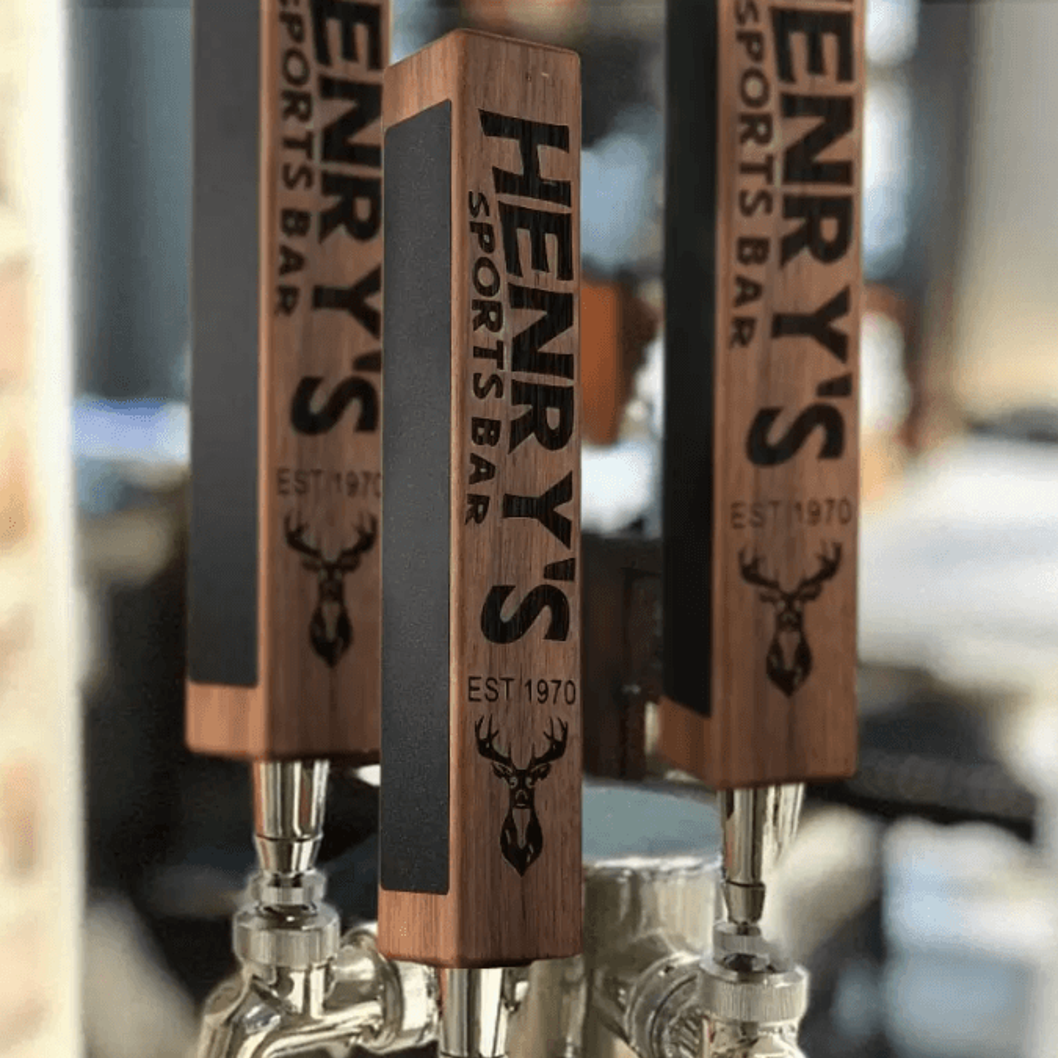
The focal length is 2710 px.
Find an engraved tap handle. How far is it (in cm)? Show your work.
Pixel: (480, 508)
Edge pixels: (480, 38), (480, 966)
Size in pixels = 966 - 38 = 928 px
Physical size ≈ 24.0 cm
Depth = focal length × physical size / size in pixels = 2710 × 24.0 / 928 = 70.1 cm
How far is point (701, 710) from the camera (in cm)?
75.3
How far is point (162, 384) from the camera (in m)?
1.099
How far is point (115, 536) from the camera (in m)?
1.112
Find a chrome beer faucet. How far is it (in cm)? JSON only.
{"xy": [734, 1035], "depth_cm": 76.4}
